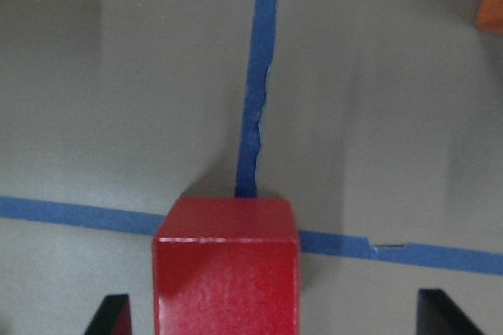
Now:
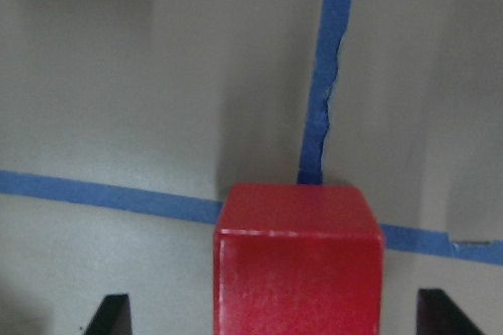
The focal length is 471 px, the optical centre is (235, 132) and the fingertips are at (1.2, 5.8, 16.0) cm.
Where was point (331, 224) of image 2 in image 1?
[256, 230]
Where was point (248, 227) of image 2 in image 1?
[183, 235]
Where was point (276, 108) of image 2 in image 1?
[214, 131]
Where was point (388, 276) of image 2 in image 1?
[318, 277]
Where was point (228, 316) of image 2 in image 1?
[166, 315]
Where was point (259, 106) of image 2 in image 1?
[198, 129]
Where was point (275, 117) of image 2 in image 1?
[213, 139]
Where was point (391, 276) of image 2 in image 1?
[321, 278]
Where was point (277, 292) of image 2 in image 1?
[209, 291]
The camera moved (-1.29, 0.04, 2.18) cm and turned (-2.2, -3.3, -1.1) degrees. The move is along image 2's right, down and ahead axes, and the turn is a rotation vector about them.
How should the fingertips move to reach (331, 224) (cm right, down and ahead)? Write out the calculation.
In image 1: (256, 230)
Lens distortion: small
Without the rotation = (256, 230) rotated by (2.2, 3.3, 1.1) degrees = (281, 212)
Shift in x = 281 - 331 = -50 px
Pixels from centre = 281 - 235 = 46 px
Depth = (focal length * move right - pixels from centre * move ahead) / shift = (471 * (-1.29) - 46 * 2.18) / (-50) = (-607.59 - 100.28) / (-50) = -707.87 / (-50) = 14.2 cm
Right of the camera = (x - centre x) * depth / focal length = (331 - 235) * 14.2 / 471 = 2.9 cm
Down from the camera = (y - centre y) * depth / focal length = (224 - 132) * 14.2 / 471 = 2.8 cm
Offset = (right, down, depth) - fingertips = (2.9, 2.8, 14.2) - (1.2, 5.8, 16.0) = (1.7, -3.0, -1.8) cm
Between the fingers? no
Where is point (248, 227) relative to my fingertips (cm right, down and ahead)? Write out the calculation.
In image 1: (183, 235)
Lens distortion: small
Without the rotation = (183, 235) rotated by (2.2, 3.3, 1.1) degrees = (209, 215)
Shift in x = 209 - 248 = -39 px
Pixels from centre = 209 - 235 = -26 px
Depth = (focal length * move right - pixels from centre * move ahead) / shift = (471 * (-1.29) - (-26) * 2.18) / (-39) = (-607.59 - (-56.68)) / (-39) = -550.91 / (-39) = 14.1 cm
Right of the camera = (x - centre x) * depth / focal length = (248 - 235) * 14.1 / 471 = 0.4 cm
Down from the camera = (y - centre y) * depth / focal length = (227 - 132) * 14.1 / 471 = 2.8 cm
Offset = (right, down, depth) - fingertips = (0.4, 2.8, 14.1) - (1.2, 5.8, 16.0) = (-0.8, -3.0, -1.9) cm
Between the fingers? no
